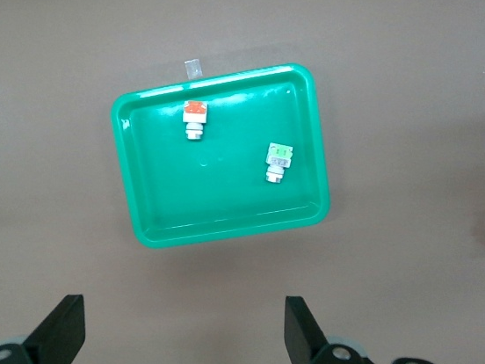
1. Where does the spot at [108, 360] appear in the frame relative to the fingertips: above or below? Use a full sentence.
The spot at [108, 360] appears below the fingertips in the frame.
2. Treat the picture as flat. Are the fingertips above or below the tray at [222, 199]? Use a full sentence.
In the picture, the fingertips are below the tray at [222, 199].
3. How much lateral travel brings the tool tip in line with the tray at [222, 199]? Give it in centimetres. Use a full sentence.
The side-to-side move that centers the gripper on the tray is 3.6 centimeters to the right.
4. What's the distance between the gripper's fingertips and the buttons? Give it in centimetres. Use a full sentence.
The buttons lie roughly 41.0 centimeters from the fingertips.
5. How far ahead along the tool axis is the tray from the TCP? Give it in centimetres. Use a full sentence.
In the pointing direction, the distance still to close between the jaws and the tray is 42.9 centimeters.
